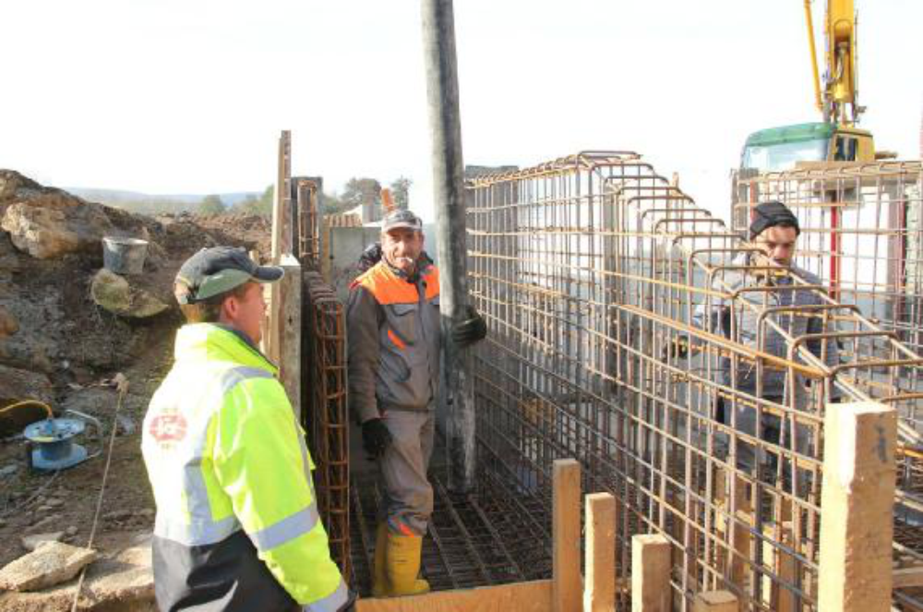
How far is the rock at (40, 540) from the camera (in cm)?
410.9
